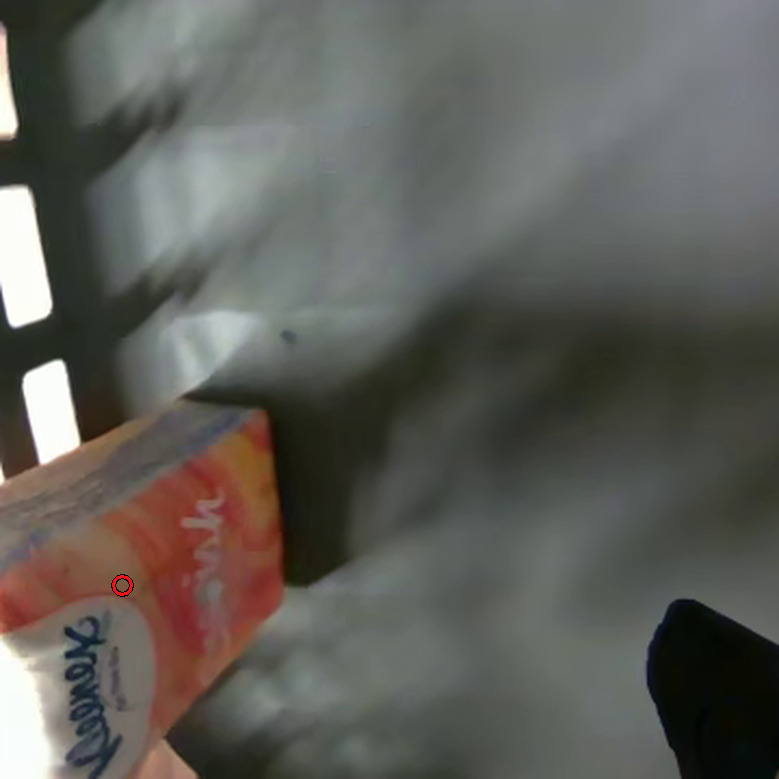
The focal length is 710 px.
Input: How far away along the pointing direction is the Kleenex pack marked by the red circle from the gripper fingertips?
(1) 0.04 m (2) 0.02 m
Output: (2)
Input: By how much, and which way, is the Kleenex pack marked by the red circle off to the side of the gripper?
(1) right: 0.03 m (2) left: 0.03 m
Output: (2)
